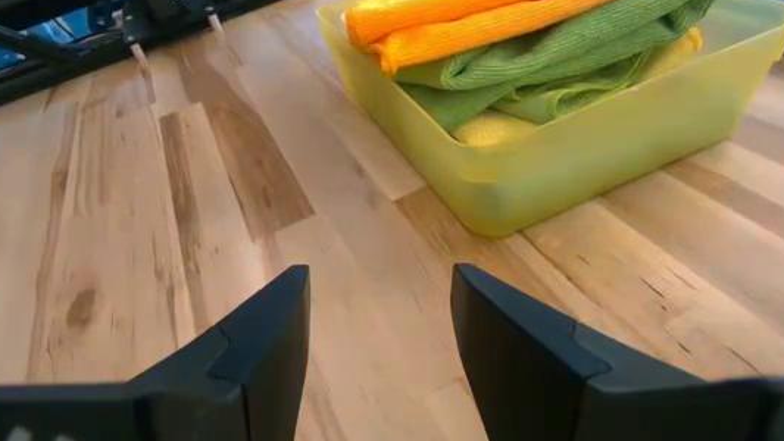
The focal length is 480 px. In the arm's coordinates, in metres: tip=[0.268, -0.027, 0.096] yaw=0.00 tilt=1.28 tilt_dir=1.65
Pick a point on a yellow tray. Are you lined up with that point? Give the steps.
Yellow tray: at (552, 180)
Where the gripper would land if lowered vertically: below the picture
Error right in the picture ≈ 0.076 m
Error up in the picture ≈ 0.113 m
Picture right, in the arm's axes = (cos(yaw), sin(yaw)) = (cos(0.00), sin(0.00)) = (1.000, 0.000)
Picture up, in the arm's axes = (-sin(yaw), cos(yaw)) = (0.000, 1.000)
Move = error right × picture right + error up × picture up = 0.076 × (1.000, 0.000) + 0.113 × (0.000, 1.000) = (0.076, 0.113) m
New position = tip + move = (0.268, -0.027) + (0.076, 0.113) = (0.344, 0.086) m
Length of the move = √(0.076² + 0.113²) = 0.136 m
Lined up (within 0.02 m)? 0.136 ≥ 0.02, so no
